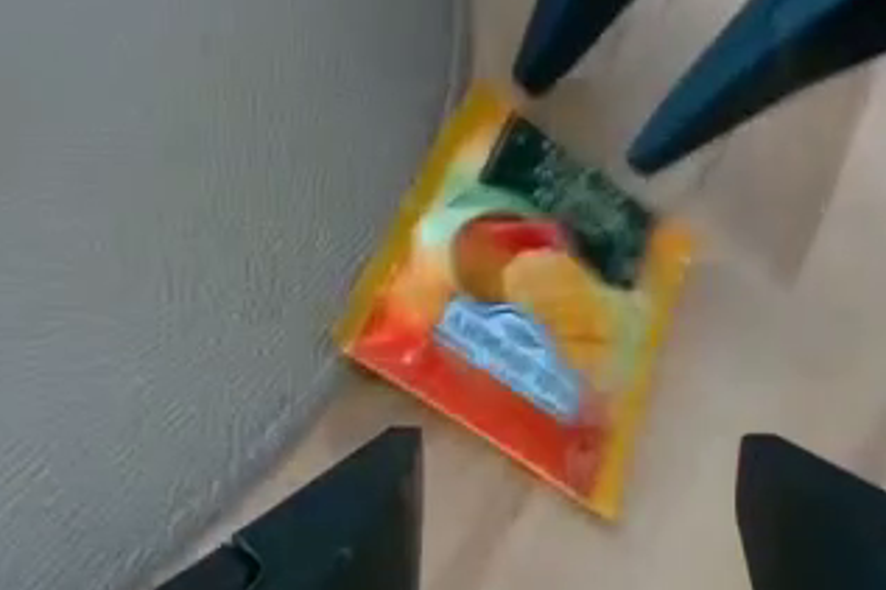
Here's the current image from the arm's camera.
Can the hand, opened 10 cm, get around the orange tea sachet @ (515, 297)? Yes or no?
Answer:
Yes.
